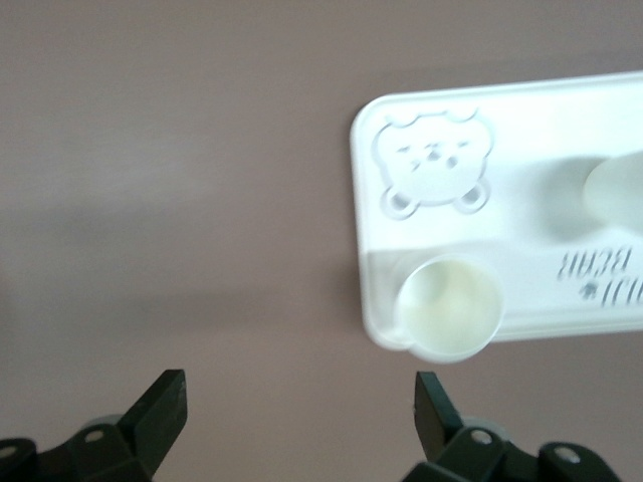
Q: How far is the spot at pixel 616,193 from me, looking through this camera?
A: It's roughly 31.3 centimetres from the lens.
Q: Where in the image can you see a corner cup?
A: 451,310
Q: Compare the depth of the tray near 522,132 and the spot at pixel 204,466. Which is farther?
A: That's the spot at pixel 204,466.
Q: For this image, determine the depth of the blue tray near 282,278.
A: I don't see the blue tray anywhere in the frame.
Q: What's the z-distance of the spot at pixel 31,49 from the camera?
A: Approximately 32.6 centimetres.
